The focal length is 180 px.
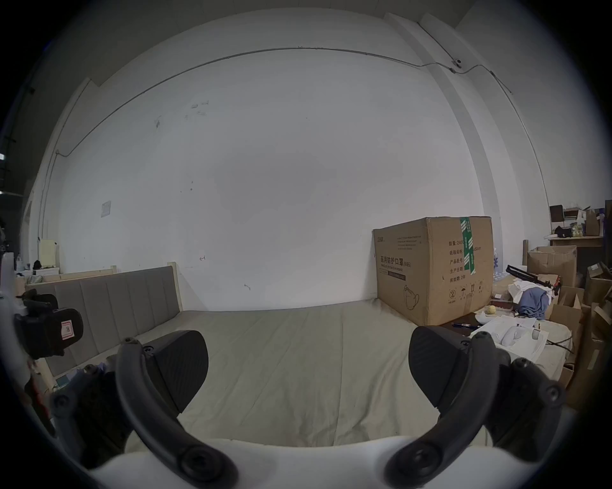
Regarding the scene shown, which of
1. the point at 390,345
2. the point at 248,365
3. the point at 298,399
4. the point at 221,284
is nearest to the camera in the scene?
the point at 298,399

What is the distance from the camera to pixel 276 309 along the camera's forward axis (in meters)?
1.201

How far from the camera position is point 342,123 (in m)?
1.238

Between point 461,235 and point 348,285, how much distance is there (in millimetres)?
796

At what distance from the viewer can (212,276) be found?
3.895ft

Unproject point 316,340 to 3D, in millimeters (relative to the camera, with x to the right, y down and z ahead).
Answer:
(48, 409, 709)

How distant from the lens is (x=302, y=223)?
1225mm

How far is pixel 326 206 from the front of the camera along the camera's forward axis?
1233mm

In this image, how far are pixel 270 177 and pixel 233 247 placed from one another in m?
0.558

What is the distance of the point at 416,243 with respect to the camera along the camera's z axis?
0.725 metres

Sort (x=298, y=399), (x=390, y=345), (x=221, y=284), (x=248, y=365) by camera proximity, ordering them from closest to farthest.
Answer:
(x=298, y=399) → (x=248, y=365) → (x=390, y=345) → (x=221, y=284)

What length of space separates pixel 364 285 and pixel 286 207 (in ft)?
2.557

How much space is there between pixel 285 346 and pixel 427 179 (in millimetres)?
1576

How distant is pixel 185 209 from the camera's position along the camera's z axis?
1186 mm

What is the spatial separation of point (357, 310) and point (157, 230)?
161.9 cm

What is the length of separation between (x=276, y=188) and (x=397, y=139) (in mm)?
1104

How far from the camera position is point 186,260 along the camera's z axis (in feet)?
3.871

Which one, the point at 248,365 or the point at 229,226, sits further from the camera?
the point at 229,226

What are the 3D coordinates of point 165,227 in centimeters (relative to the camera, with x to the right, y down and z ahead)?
(-112.6, -14.0, 117.5)

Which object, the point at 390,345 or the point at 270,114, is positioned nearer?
the point at 390,345

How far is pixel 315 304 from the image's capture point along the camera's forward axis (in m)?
1.211

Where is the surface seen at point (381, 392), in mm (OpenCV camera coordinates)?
(200, 391, 348)

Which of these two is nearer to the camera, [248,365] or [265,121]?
[248,365]
